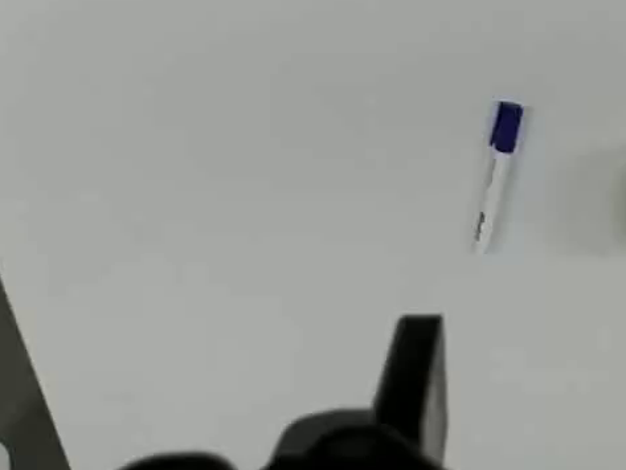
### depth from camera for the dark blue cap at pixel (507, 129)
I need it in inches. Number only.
29.4

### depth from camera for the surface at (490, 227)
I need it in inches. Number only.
31.0

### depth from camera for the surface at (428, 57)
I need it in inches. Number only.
29.2

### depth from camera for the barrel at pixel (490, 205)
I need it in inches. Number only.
30.5

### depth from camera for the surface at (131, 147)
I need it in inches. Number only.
32.3

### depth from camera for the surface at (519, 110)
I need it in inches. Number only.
29.2

